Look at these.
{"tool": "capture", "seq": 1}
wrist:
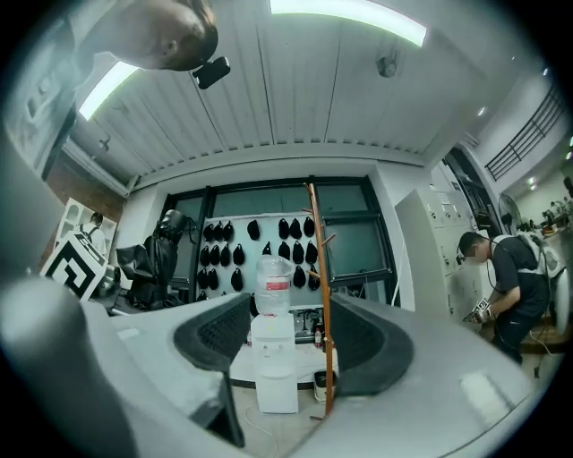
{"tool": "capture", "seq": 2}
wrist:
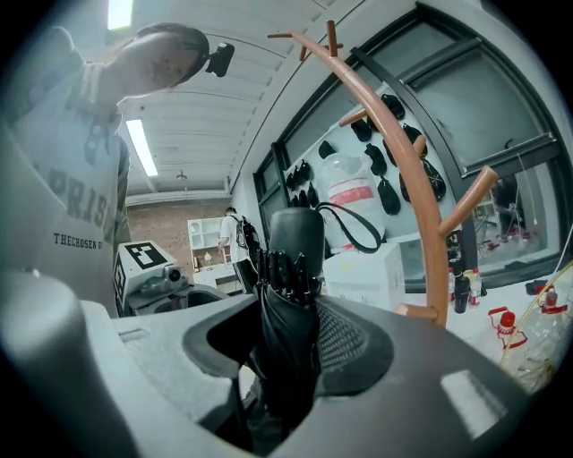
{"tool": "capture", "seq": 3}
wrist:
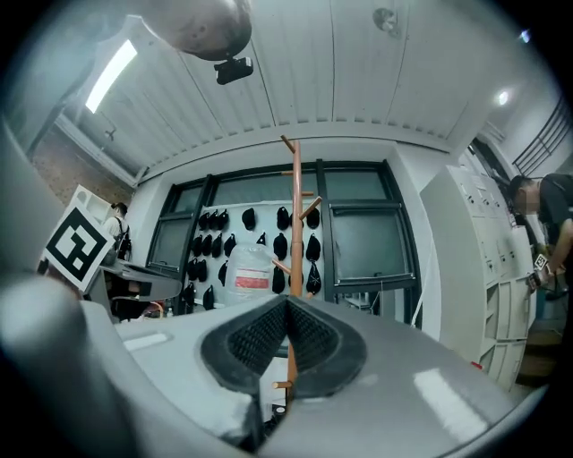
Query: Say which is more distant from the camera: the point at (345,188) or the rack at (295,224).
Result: the point at (345,188)
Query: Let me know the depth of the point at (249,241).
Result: 1.46 m
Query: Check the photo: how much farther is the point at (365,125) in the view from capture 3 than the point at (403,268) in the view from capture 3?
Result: 0.25 m
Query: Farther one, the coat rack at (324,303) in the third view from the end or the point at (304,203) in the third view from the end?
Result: the point at (304,203) in the third view from the end
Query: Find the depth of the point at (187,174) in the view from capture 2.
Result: 2.39 m
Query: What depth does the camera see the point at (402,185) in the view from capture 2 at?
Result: 0.75 m
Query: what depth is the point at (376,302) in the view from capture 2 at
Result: 0.41 m
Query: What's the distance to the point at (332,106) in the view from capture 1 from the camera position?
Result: 1.20 m
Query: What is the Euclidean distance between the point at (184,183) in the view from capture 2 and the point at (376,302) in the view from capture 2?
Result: 3.75 m
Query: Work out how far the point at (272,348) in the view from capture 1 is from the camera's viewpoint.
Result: 0.73 m
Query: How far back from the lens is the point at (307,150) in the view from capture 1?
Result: 1.70 m
